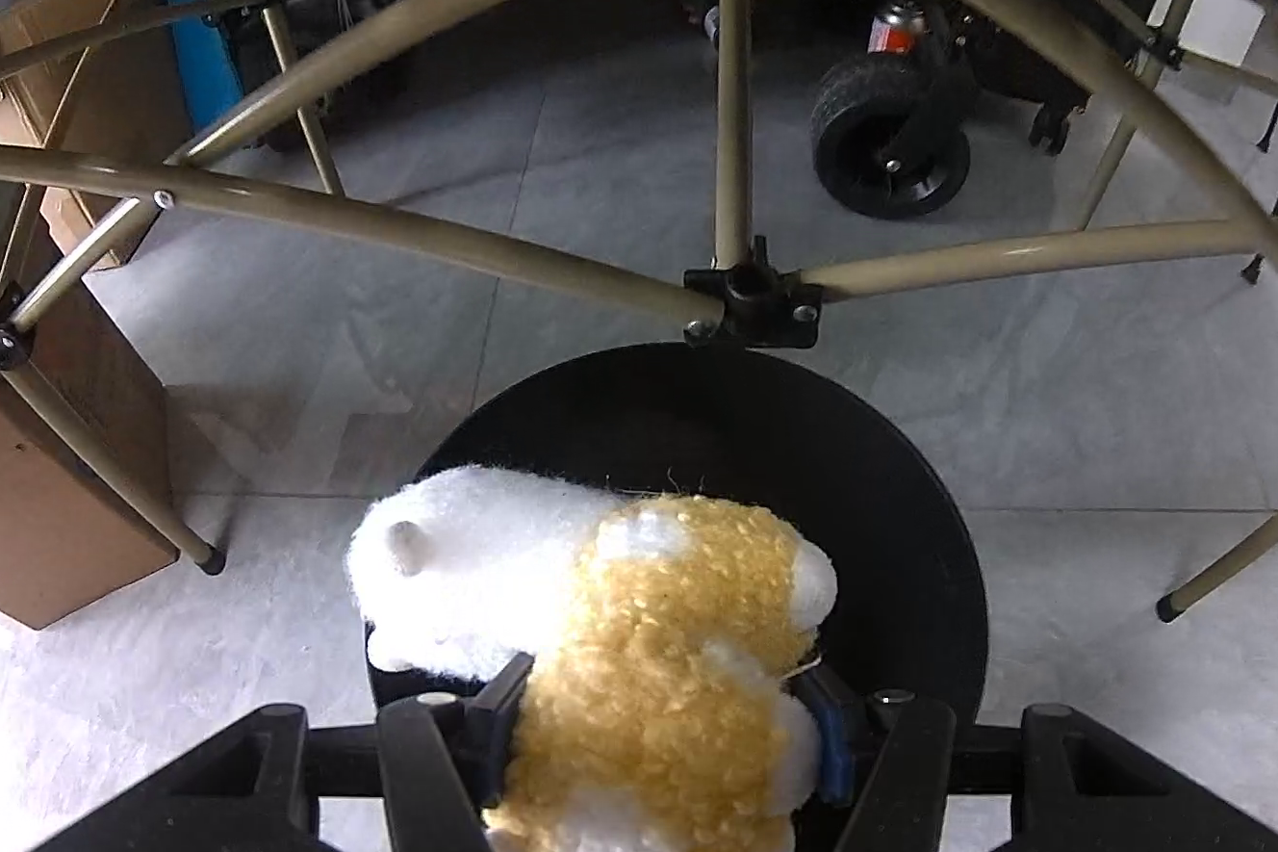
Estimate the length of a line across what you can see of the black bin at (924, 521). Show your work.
True span ~ 19.3 cm
Edges: (523, 380), (987, 606)
Apparent span = sqrt((987 - 523)**2 + (606 - 380)**2) = 516 px
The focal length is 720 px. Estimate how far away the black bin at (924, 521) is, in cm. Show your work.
Depth = focal length * true span / apparent span = 720 * 19.3 / 516 = 26.9 cm
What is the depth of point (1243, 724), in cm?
46.2
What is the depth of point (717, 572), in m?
0.14
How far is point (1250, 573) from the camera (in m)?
0.53
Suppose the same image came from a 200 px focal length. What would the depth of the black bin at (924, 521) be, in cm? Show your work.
Depth = focal length * true span / apparent span = 200 * 19.3 / 516 = 7.5 cm
